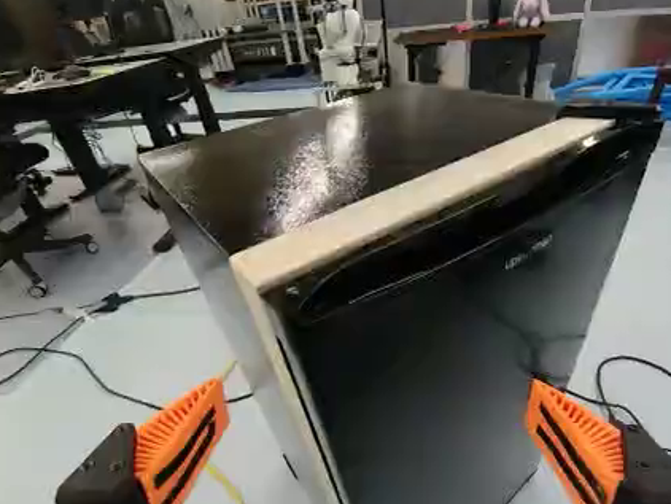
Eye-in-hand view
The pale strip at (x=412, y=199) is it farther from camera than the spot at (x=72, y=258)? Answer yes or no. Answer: No.
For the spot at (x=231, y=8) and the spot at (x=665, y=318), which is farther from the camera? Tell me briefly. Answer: It would be the spot at (x=231, y=8).
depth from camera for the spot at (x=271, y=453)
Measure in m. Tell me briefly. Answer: Somewhere near 0.966 metres.
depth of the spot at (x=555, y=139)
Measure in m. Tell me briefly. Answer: The depth is 0.390 metres.
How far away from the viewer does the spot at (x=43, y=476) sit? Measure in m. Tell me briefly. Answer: 1.039 metres or so.
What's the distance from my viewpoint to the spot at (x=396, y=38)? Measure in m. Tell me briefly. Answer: That's 3.042 metres.
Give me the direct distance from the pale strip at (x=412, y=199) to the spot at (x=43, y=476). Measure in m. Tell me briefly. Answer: I'd say 1.309 metres.
